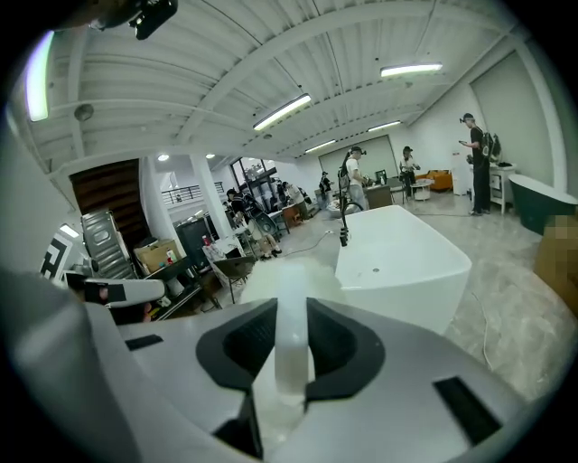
Q: I'd like the distance from the camera to point (321, 153). [m] Tell me briefly.
A: Estimated at 5.41 meters.
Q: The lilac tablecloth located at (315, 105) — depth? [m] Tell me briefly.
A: I don't see any lilac tablecloth in this image.
Q: Along the viewing direction, how far away is the bathtub located at (401, 263)? [m] Tell me briefly.
A: Roughly 1.15 meters from the viewpoint.
Q: Is point (403, 307) in front of point (328, 259), as seen from the camera? True or false?
A: true
